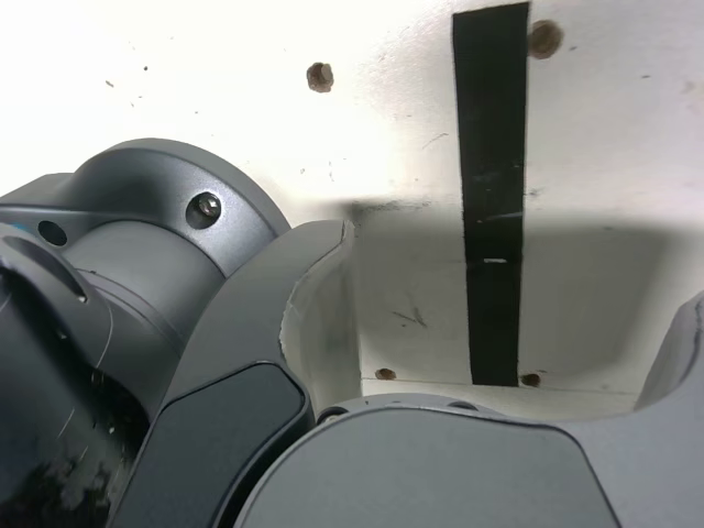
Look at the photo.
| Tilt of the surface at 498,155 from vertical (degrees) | 90 degrees |
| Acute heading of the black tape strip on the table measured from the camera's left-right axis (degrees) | 79 degrees |
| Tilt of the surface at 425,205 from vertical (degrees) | 90 degrees |
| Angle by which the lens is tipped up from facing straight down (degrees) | 38 degrees |
